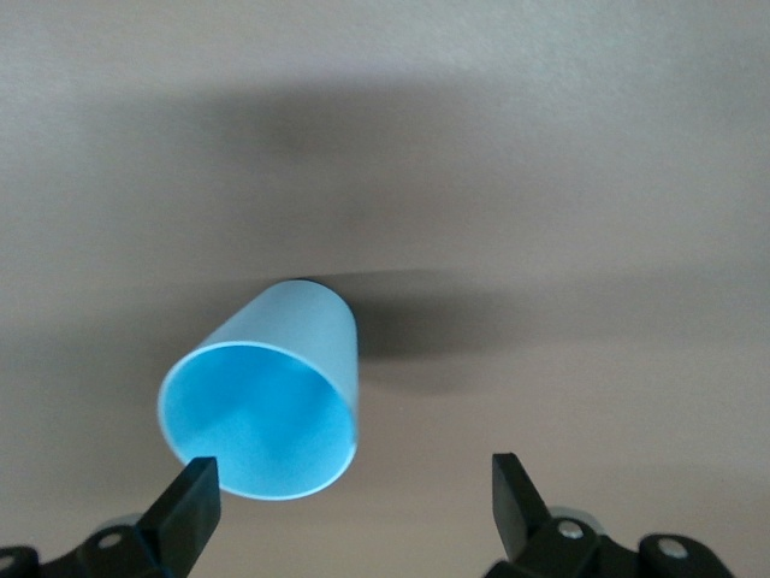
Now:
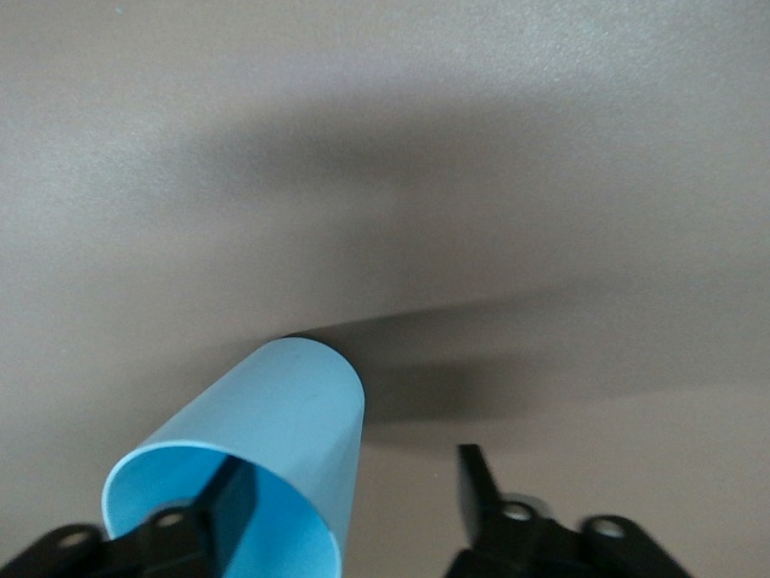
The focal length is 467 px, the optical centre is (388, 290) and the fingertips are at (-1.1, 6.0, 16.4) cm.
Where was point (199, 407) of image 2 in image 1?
[244, 321]
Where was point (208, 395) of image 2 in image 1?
[247, 315]
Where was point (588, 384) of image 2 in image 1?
[531, 341]
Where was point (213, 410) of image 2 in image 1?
[260, 323]
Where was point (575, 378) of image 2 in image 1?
[523, 335]
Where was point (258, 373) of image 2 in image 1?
[283, 303]
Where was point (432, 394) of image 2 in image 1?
[410, 339]
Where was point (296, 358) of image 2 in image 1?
[313, 294]
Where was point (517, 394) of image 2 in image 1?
[478, 345]
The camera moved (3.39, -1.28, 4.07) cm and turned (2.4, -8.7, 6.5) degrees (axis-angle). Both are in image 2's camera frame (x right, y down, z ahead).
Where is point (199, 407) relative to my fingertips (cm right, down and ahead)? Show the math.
In image 1: (244, 321)
Lens distortion: small
Without the rotation = (244, 321) rotated by (-2.4, 8.7, -6.5) degrees = (323, 351)
Disparity in x = 323 − 199 = 124 px
Pixels from centre = 323 − 388 = -65 px
Depth = (focal length × move right − pixels from centre × move ahead) ÷ disparity = (467 × 3.39 − (-65) × 4.07) ÷ 124 = (1583.13 − (-264.55)) ÷ 124 = 1847.68 ÷ 124 = 14.9 cm
Right of the camera = (x − centre x) × depth ÷ focal length = (199 − 388) × 14.9 ÷ 467 = -6.0 cm
Down from the camera = (y − centre y) × depth ÷ focal length = (407 − 290) × 14.9 ÷ 467 = 3.7 cm
Offset = (right, down, depth) − fingertips = (-6.0, 3.7, 14.9) − (-1.1, 6.0, 16.4) = (-4.9, -2.3, -1.5) cm
If I closed now, would that point be between the fingertips? no
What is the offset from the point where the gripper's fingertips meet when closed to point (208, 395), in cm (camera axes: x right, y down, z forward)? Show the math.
In image 1: (247, 315)
Lens distortion: small
Without the rotation = (247, 315) rotated by (-2.4, 8.7, -6.5) degrees = (326, 345)
Disparity in x = 326 − 208 = 118 px
Pixels from centre = 326 − 388 = -62 px
Depth = (focal length × move right − pixels from centre × move ahead) ÷ disparity = (467 × 3.39 − (-62) × 4.07) ÷ 118 = (1583.13 − (-252.34)) ÷ 118 = 1835.47 ÷ 118 = 15.6 cm
Right of the camera = (x − centre x) × depth ÷ focal length = (208 − 388) × 15.6 ÷ 467 = -6.0 cm
Down from the camera = (y − centre y) × depth ÷ focal length = (395 − 290) × 15.6 ÷ 467 = 3.5 cm
Offset = (right, down, depth) − fingertips = (-6.0, 3.5, 15.6) − (-1.1, 6.0, 16.4) = (-4.9, -2.5, -0.8) cm
If I closed now, would that point be between the fingertips? no
